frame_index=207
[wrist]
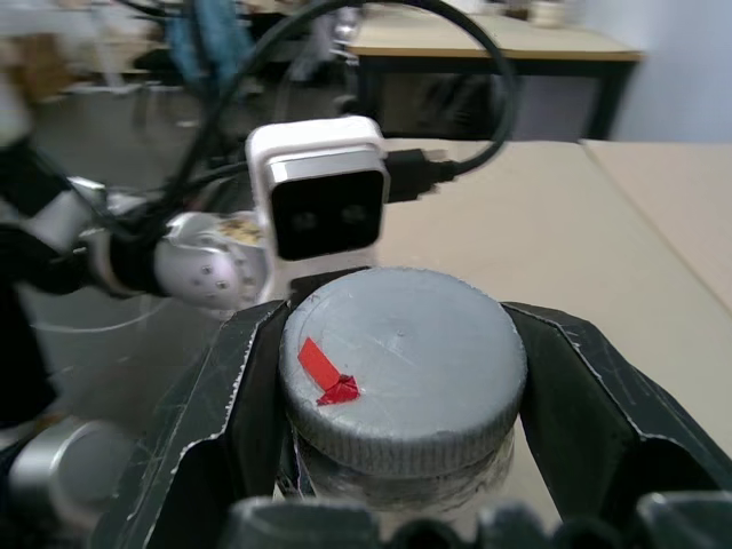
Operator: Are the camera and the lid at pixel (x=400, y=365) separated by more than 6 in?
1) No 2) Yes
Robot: 1
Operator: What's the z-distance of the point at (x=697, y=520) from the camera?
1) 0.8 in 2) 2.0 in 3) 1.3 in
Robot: 2
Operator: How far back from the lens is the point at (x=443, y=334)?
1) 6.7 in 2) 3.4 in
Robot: 2
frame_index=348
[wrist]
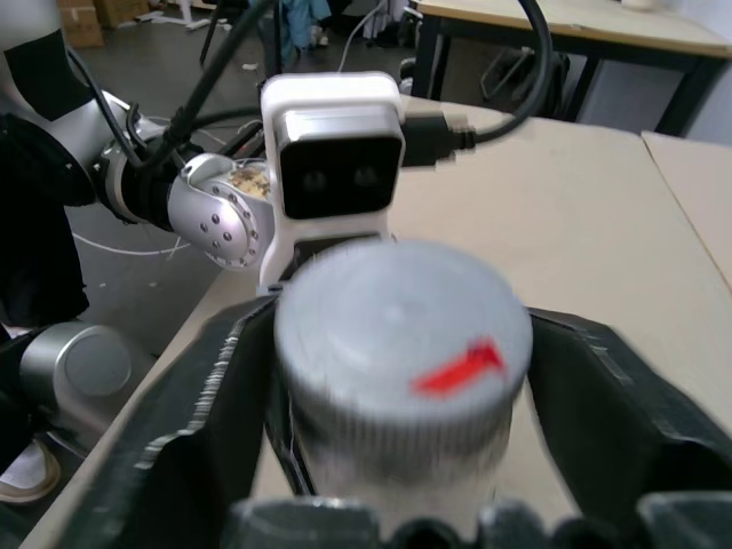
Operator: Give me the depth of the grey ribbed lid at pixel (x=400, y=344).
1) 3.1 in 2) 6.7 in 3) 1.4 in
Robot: 1
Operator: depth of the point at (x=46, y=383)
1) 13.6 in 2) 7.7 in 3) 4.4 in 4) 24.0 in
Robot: 1
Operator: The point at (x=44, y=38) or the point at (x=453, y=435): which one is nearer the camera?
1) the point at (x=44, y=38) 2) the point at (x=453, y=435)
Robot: 2
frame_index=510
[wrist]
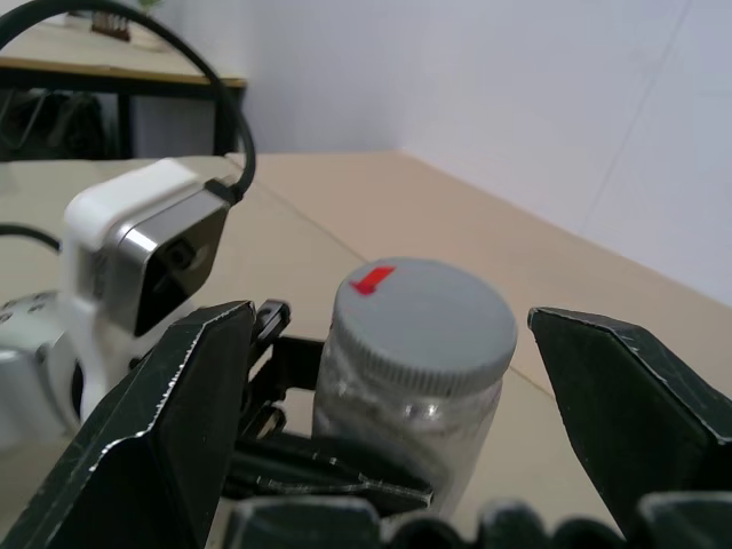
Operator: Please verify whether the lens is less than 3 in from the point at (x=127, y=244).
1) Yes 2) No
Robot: 2
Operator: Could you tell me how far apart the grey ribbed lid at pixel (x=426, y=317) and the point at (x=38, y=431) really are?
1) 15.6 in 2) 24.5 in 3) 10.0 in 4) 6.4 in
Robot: 4
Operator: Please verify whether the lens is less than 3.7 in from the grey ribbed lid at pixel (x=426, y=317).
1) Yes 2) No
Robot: 2
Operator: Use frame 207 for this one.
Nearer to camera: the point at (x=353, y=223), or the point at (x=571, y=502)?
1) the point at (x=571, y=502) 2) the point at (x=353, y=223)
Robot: 1
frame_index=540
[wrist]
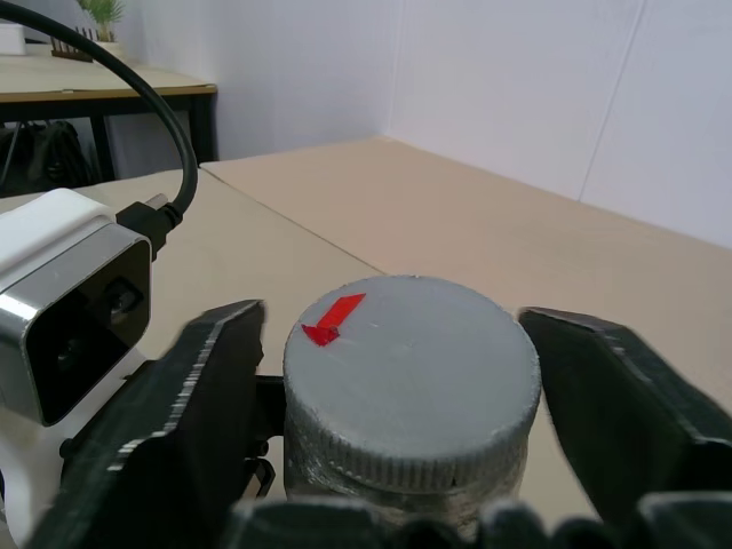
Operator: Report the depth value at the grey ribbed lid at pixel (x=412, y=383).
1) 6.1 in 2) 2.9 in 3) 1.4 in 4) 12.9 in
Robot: 2
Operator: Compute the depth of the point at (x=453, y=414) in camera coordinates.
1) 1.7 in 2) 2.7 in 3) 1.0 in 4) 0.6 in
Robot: 2
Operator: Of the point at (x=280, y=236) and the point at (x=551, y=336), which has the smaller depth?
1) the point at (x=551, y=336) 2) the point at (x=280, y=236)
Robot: 1
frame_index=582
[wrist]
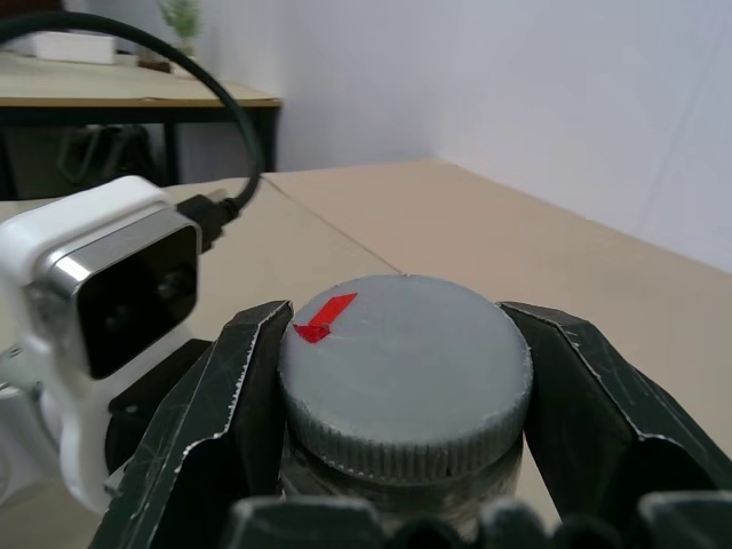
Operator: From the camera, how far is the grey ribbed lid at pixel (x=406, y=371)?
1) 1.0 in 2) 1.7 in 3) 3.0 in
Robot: 3
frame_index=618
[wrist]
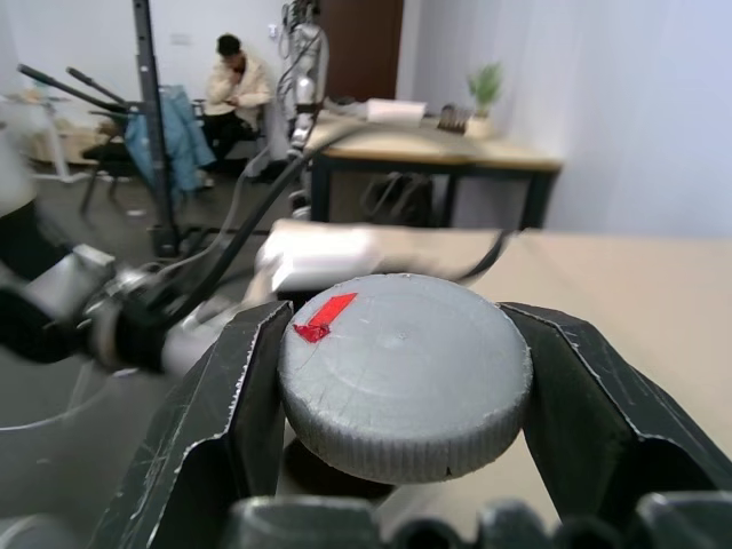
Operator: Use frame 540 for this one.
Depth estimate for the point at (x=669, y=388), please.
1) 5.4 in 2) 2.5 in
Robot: 2
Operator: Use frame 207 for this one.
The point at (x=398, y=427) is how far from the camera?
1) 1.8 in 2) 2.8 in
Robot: 2
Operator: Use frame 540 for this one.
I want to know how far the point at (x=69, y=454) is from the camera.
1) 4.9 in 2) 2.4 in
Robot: 1
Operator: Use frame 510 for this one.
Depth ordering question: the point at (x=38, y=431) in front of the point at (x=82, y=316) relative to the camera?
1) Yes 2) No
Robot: 2
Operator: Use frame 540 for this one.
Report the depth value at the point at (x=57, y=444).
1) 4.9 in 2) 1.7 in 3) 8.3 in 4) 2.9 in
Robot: 1
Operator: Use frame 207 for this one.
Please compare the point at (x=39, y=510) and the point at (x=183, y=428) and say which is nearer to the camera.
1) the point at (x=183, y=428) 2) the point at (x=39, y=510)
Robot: 1
